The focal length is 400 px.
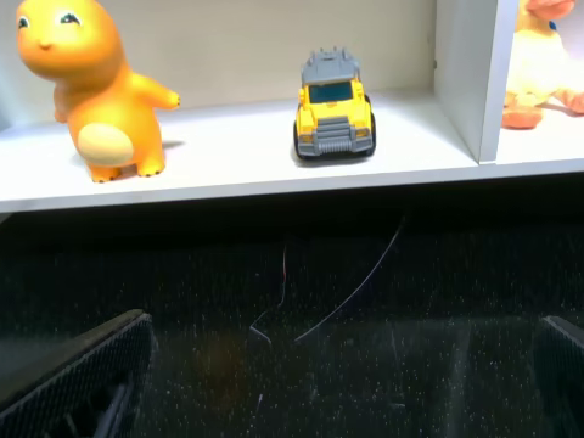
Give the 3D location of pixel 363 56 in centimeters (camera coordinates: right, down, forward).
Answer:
(7.9, -17.8, 42.8)

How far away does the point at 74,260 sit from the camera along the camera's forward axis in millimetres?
425

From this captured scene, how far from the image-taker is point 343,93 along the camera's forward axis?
0.303m

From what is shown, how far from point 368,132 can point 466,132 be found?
0.087 m

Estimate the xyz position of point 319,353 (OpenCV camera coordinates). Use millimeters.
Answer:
(20, 96, 279)

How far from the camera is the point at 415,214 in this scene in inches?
15.87

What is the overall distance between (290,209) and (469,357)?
0.247 meters

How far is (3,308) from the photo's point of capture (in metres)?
0.377

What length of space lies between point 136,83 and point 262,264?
185mm

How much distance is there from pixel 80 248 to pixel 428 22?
1.452ft

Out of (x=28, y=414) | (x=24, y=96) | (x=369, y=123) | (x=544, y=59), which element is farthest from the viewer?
(x=24, y=96)

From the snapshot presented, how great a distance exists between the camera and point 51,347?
32.6 cm

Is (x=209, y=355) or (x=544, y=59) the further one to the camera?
(x=544, y=59)

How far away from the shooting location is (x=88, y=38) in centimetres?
28.0

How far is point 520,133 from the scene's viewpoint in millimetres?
313

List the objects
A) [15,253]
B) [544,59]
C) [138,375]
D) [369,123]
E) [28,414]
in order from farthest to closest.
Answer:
1. [15,253]
2. [544,59]
3. [369,123]
4. [138,375]
5. [28,414]

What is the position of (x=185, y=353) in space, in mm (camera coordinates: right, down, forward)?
(-78, 100, 298)

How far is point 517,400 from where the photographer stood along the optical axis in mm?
227

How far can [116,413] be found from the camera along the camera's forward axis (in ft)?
0.296

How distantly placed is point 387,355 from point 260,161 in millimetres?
182

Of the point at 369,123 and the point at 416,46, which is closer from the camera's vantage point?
the point at 369,123

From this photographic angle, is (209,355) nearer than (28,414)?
No

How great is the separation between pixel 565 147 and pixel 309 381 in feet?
0.833
